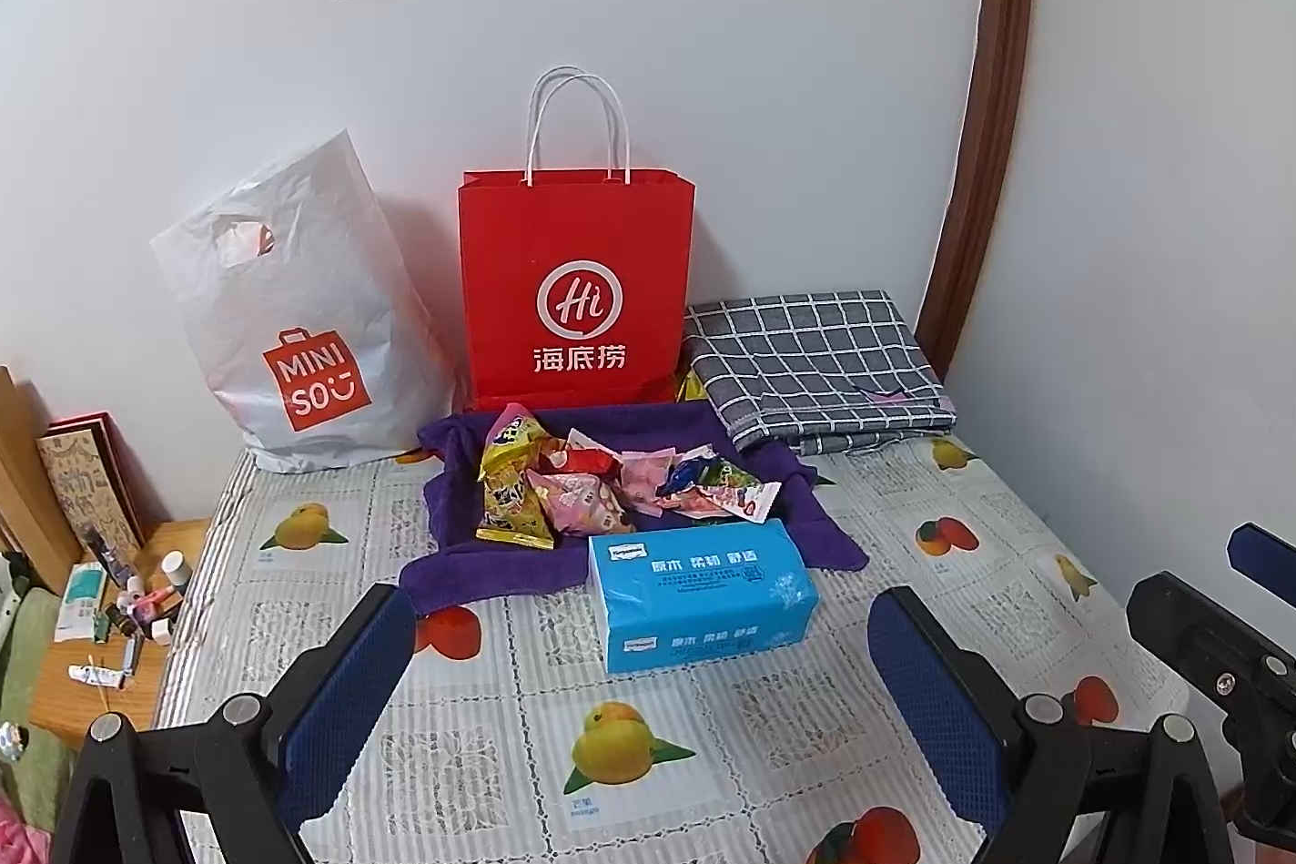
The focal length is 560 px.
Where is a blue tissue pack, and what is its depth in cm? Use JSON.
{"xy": [684, 594], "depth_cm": 36.8}
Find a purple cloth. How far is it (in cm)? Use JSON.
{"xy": [467, 570], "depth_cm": 40.8}
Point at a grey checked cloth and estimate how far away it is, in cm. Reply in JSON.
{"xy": [831, 372], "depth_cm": 67.4}
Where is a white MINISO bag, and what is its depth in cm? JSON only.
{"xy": [305, 320], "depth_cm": 42.9}
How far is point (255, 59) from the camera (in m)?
0.376
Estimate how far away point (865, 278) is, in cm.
75.7
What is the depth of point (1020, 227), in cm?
63.0
